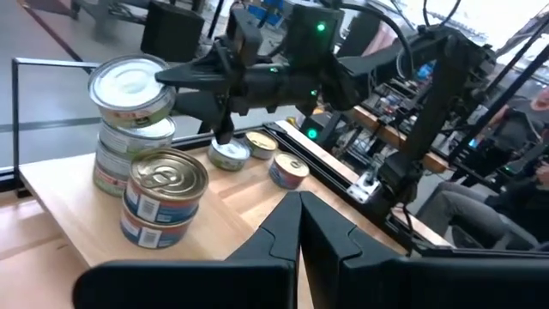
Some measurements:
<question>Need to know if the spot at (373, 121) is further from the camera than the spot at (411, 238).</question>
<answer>yes</answer>
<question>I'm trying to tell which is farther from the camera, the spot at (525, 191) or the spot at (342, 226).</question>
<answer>the spot at (525, 191)</answer>
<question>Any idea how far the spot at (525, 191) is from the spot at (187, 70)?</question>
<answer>186.8 centimetres</answer>
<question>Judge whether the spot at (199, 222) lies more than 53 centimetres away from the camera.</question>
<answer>no</answer>
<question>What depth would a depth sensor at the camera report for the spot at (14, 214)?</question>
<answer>32.6 centimetres</answer>
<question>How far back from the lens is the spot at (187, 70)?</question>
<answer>30.2 centimetres</answer>
